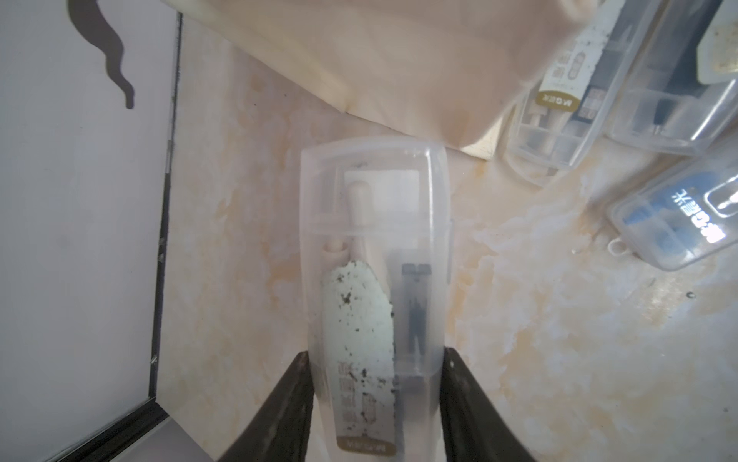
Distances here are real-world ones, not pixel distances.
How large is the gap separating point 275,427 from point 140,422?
1.778 ft

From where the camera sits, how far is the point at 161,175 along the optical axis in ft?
1.125

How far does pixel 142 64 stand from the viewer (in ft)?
0.964

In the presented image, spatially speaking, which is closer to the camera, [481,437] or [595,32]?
[481,437]

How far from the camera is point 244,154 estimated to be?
0.863 ft

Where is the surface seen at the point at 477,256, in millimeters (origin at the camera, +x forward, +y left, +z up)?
(189, -78, -24)

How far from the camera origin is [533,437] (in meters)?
0.190

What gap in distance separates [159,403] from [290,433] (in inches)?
19.09

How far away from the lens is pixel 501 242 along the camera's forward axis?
0.181m

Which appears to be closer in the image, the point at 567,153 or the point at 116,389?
the point at 567,153

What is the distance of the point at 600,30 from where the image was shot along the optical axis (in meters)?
0.134

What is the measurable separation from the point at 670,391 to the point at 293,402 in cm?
22.5

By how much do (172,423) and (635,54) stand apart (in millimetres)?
697

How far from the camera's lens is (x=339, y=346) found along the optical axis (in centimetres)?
8.0

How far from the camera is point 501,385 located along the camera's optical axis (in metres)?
0.194

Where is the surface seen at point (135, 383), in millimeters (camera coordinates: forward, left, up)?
(409, 375, -241)

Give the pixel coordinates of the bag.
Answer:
[379, 60]

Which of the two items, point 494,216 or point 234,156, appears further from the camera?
point 234,156
